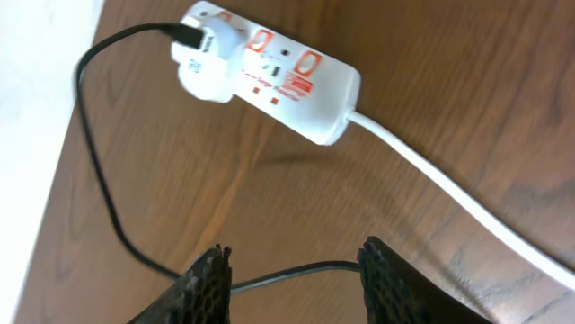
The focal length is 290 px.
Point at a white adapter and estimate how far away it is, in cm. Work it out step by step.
Pixel: (252, 64)
Endpoints: (200, 48), (347, 114)
Size in pixels = √((347 − 200)² + (114 − 48)²) = 161 px
Real size ≈ 13.3 cm
Distance from the camera = focal length × real size ÷ size in pixels = 290 × 13.3 ÷ 161 = 24.0 cm
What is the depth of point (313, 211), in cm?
26.1
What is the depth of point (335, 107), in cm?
22.1
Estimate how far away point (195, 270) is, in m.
0.07
